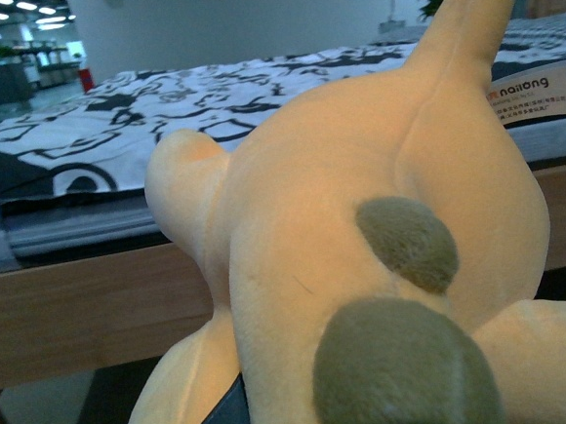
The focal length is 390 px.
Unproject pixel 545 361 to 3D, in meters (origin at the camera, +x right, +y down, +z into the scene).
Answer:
(0.067, 0.038, 0.096)

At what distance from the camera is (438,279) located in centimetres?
6.8

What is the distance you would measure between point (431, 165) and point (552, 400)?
6.9 centimetres

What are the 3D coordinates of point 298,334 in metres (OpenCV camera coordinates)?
(0.003, 0.020, 0.064)

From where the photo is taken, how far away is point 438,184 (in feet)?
0.378

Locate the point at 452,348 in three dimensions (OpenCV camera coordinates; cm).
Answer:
(2.5, 2.0, 5.6)

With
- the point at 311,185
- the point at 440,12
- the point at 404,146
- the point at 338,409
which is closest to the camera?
the point at 338,409

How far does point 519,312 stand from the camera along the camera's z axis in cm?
10.7

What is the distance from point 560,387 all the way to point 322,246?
7.6 centimetres

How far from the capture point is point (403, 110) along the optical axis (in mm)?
126

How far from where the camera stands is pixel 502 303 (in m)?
0.112

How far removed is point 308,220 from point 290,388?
2.9 cm

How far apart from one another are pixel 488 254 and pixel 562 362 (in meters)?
0.033

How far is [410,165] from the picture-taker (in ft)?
0.368

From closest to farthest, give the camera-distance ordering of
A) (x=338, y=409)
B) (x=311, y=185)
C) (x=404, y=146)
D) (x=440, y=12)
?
(x=338, y=409) < (x=311, y=185) < (x=404, y=146) < (x=440, y=12)

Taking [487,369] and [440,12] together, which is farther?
[440,12]

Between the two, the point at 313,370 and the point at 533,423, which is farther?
the point at 533,423

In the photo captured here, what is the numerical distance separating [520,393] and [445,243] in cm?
5.8

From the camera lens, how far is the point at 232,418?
0.222 ft

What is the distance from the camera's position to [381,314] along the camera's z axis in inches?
2.40

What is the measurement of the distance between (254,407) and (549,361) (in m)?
0.078

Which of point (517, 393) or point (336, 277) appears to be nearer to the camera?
point (336, 277)

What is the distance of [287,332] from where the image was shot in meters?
0.065
